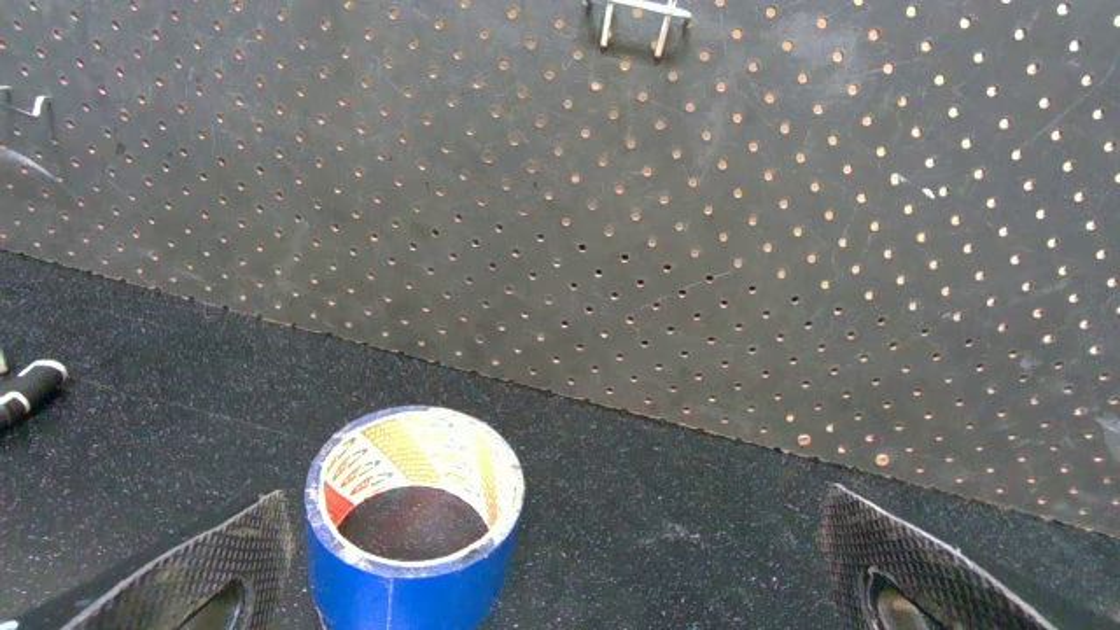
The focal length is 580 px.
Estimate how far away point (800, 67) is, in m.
0.281
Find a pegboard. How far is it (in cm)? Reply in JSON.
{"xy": [760, 237], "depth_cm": 31.8}
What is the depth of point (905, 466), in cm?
36.1
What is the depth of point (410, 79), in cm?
31.6
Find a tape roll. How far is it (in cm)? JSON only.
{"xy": [410, 447], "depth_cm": 27.4}
